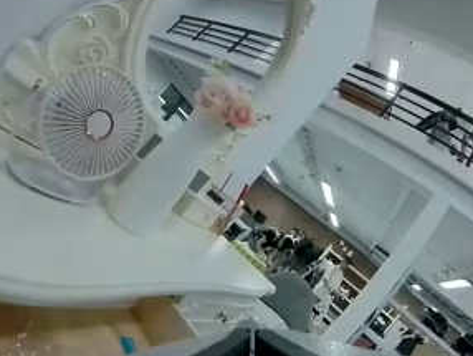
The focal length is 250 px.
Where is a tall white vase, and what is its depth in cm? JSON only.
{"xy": [157, 182], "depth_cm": 38.8}
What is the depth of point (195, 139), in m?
0.39
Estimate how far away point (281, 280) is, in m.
1.56
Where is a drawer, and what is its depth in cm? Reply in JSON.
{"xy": [58, 350], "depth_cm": 25.0}
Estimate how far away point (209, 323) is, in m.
0.60
